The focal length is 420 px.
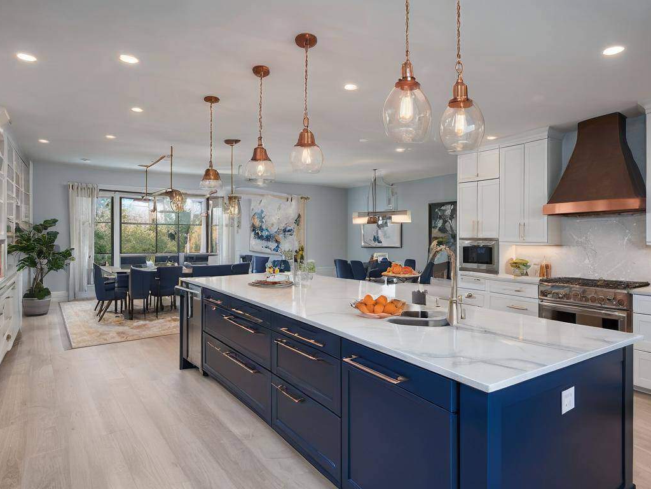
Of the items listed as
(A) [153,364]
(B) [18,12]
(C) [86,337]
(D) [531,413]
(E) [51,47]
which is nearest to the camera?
(D) [531,413]

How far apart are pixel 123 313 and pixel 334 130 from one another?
14.7 feet

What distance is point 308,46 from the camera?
2.76 m

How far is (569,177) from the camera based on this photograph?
4289mm

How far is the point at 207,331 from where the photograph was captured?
149 inches

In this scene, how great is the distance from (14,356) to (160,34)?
3855 millimetres

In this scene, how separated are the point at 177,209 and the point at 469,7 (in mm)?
4805

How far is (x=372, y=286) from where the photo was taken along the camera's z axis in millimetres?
3703

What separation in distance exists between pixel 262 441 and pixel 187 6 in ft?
8.60

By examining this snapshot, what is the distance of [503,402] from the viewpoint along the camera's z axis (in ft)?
4.62

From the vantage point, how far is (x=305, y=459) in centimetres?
249

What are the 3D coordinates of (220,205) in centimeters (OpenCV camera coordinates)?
(-218, -81, 890)

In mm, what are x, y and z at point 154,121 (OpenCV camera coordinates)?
(-1912, -1371, 4822)

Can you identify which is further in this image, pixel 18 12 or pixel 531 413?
pixel 18 12

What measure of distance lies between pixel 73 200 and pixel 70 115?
13.2 feet

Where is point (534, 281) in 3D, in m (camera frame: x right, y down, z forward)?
(2.21, 0.39, 4.37)

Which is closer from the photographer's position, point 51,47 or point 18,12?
point 18,12

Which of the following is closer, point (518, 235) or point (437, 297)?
point (437, 297)

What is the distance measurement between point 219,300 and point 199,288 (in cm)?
45

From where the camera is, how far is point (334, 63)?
3092 mm

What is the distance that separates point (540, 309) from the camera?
4259mm

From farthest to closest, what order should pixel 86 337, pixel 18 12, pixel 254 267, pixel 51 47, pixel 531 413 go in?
pixel 254 267, pixel 86 337, pixel 51 47, pixel 18 12, pixel 531 413

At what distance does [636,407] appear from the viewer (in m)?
3.23
